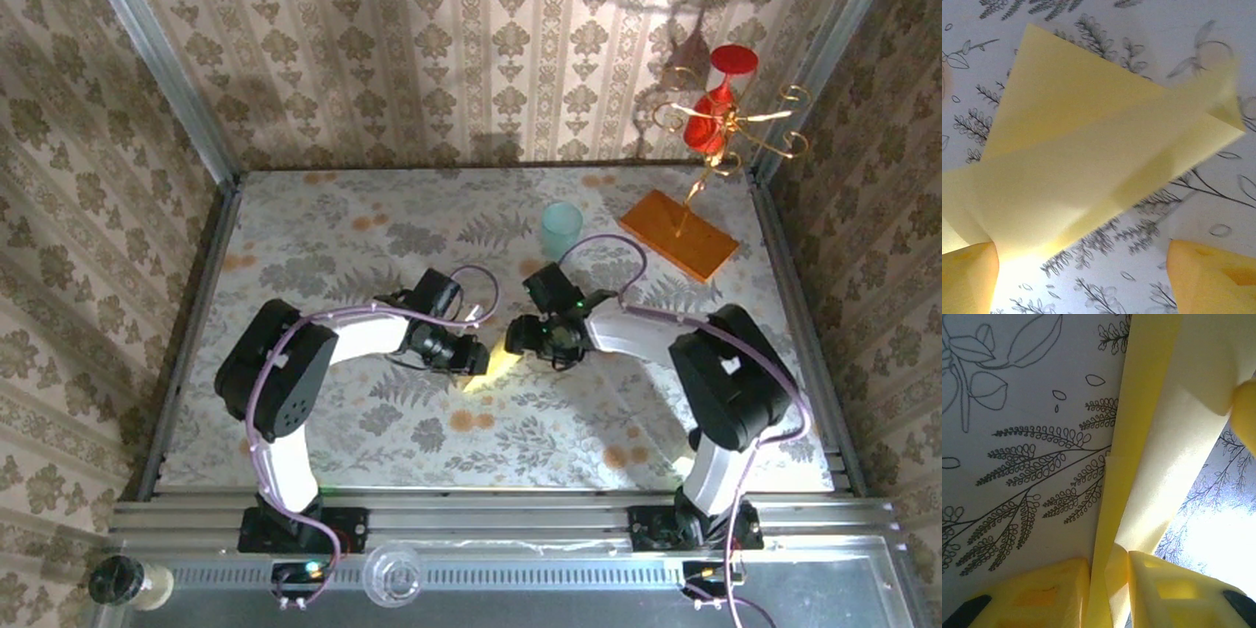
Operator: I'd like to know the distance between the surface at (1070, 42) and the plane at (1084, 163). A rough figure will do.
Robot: About 44 millimetres apart.
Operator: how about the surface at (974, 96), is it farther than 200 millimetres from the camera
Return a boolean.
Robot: False
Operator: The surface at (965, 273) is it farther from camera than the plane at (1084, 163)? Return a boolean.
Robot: False
